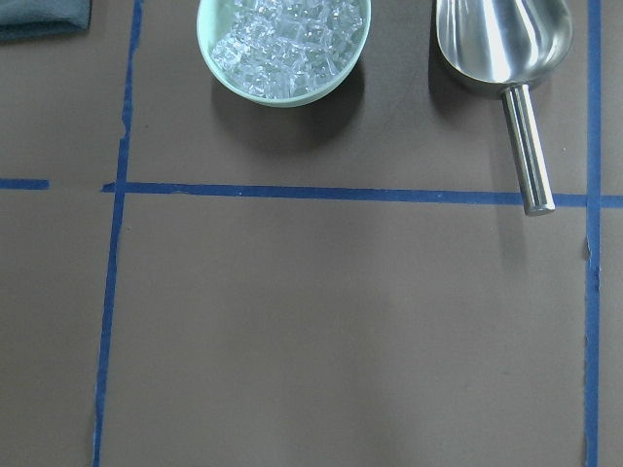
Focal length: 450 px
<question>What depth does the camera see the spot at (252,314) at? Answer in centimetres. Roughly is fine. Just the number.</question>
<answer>38</answer>
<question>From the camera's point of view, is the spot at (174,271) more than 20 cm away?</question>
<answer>Yes</answer>
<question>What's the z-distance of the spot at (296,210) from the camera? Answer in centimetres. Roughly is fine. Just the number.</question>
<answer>39</answer>
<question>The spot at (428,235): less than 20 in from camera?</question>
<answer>Yes</answer>
